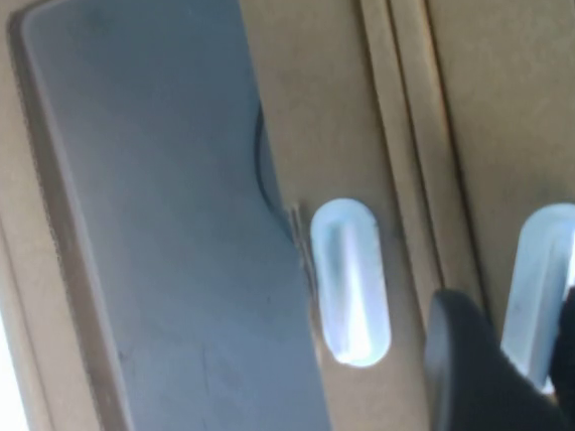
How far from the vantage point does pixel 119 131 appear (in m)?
0.174

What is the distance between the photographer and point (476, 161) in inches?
4.93

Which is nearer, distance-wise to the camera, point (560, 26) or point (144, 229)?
point (560, 26)

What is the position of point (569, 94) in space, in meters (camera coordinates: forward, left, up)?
(0.117, -0.053, 0.023)

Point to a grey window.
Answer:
(152,224)

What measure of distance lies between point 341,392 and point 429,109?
6.9 centimetres

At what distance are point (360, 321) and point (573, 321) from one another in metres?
0.044

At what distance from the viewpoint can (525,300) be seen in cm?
11.8

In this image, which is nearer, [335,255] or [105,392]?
[335,255]

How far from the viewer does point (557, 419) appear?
45 millimetres

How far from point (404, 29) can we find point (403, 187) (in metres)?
0.033

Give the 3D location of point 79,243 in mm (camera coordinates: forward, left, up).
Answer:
(183, 63, -8)

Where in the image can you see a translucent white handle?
(554, 263)

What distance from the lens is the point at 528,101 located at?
0.393ft

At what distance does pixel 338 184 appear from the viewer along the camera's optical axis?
5.43 inches

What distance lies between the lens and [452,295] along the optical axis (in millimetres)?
104

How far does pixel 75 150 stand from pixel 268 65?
0.072 meters

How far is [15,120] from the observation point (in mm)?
184
